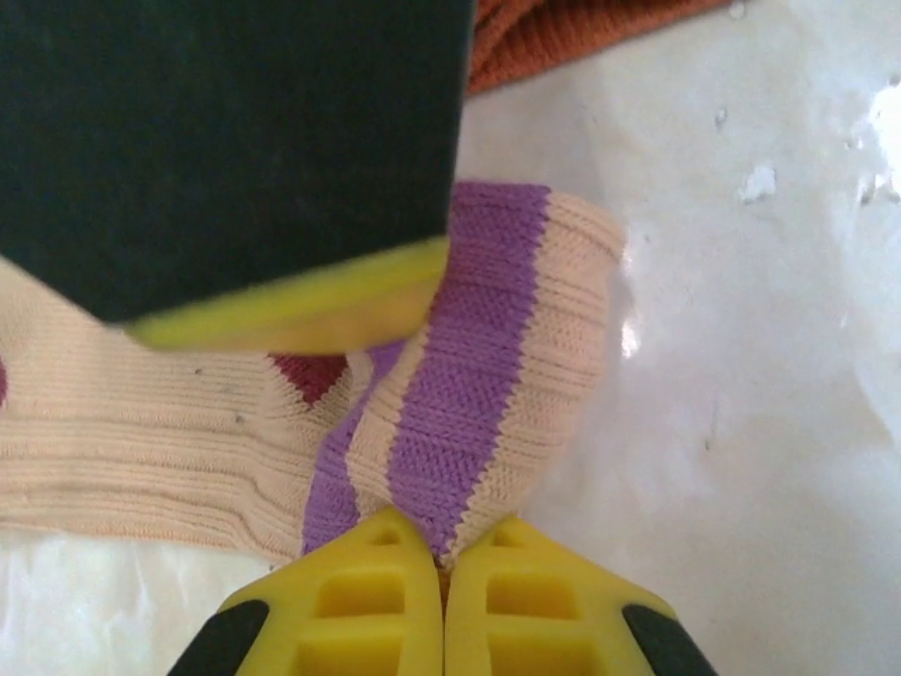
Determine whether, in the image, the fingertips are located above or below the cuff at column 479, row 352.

below

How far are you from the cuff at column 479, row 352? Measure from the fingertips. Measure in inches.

1.4 inches

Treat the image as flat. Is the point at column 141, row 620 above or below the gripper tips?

below

